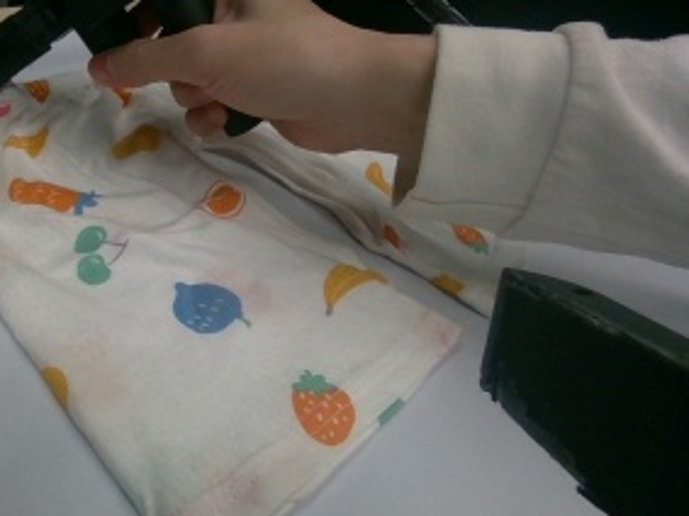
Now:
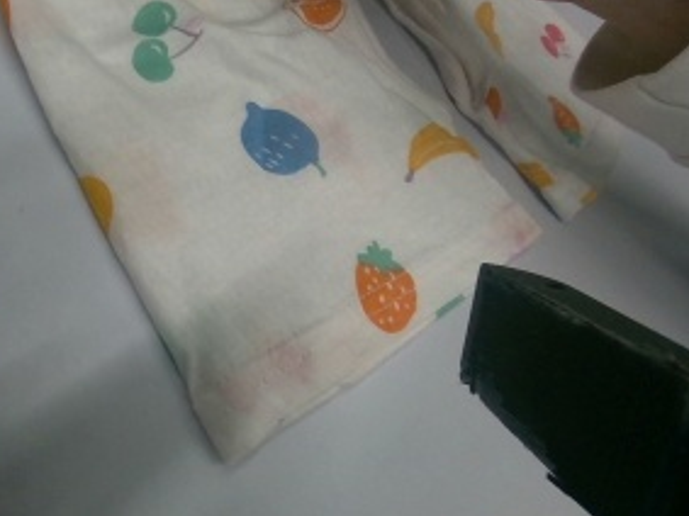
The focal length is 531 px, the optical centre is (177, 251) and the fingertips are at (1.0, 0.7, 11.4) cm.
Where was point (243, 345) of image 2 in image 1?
[194, 480]
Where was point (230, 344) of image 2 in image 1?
[180, 480]
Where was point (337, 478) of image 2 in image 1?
out of view
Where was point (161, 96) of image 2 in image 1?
[102, 294]
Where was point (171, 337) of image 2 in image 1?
[128, 484]
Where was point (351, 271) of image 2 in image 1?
[288, 399]
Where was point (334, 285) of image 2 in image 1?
[274, 414]
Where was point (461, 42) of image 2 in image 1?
[351, 197]
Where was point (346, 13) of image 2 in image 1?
[246, 199]
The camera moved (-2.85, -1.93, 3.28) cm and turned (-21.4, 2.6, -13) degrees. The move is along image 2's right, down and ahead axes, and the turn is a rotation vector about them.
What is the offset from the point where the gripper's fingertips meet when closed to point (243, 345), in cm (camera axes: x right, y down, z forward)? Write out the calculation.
Match in image 1: (194, 480)
Lens distortion: small
Corrected for the turn = (194, 480) rotated by (21.4, -2.6, 13) degrees = (143, 266)
Disparity in x = 143 - 243 = -100 px
Pixels from centre = 143 - 177 = -34 px
Depth = (focal length * move right - pixels from centre * move ahead) / disparity = (531 * (-2.85) - (-34) * 3.28) / (-100) = (-1513.35 - (-111.52)) / (-100) = -1401.83 / (-100) = 14.0 cm
Right of the camera = (x - centre x) * depth / focal length = (243 - 177) * 14.0 / 531 = 1.7 cm
Down from the camera = (y - centre y) * depth / focal length = (345 - 251) * 14.0 / 531 = 2.5 cm
Offset = (right, down, depth) - fingertips = (1.7, 2.5, 14.0) - (1.0, 0.7, 11.4) = (0.7, 1.8, 2.6) cm
Between the fingers? no
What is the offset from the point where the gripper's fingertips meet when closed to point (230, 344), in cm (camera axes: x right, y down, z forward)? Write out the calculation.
Match in image 1: (180, 480)
Lens distortion: small
Corrected for the turn = (180, 480) rotated by (21.4, -2.6, 13) degrees = (130, 263)
Disparity in x = 130 - 230 = -100 px
Pixels from centre = 130 - 177 = -47 px
Depth = (focal length * move right - pixels from centre * move ahead) / disparity = (531 * (-2.85) - (-47) * 3.28) / (-100) = (-1513.35 - (-154.16)) / (-100) = -1359.19 / (-100) = 13.6 cm
Right of the camera = (x - centre x) * depth / focal length = (230 - 177) * 13.6 / 531 = 1.4 cm
Down from the camera = (y - centre y) * depth / focal length = (344 - 251) * 13.6 / 531 = 2.4 cm
Offset = (right, down, depth) - fingertips = (1.4, 2.4, 13.6) - (1.0, 0.7, 11.4) = (0.4, 1.7, 2.2) cm
Between the fingers? no
